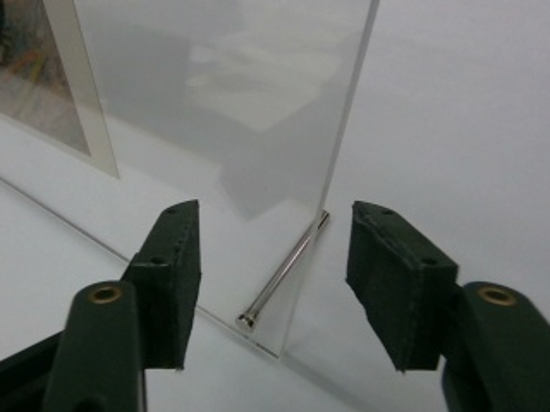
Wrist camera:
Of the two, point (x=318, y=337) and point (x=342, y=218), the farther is point (x=342, y=218).
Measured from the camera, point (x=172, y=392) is 0.134 m away.
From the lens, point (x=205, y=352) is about 0.143 m away.
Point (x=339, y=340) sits 0.147 m from the camera.
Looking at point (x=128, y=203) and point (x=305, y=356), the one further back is point (x=128, y=203).
